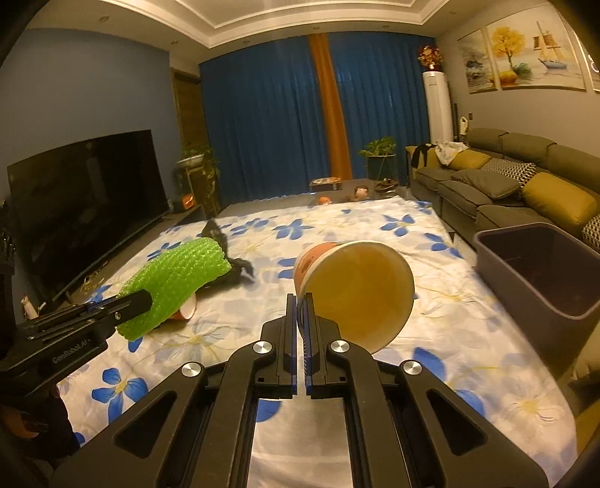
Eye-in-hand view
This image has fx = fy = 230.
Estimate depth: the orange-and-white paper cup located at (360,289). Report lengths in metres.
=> Looks like 0.149 m.
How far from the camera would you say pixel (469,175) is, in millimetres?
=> That's 1486 mm.
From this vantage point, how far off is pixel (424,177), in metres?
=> About 2.060 m from the camera.
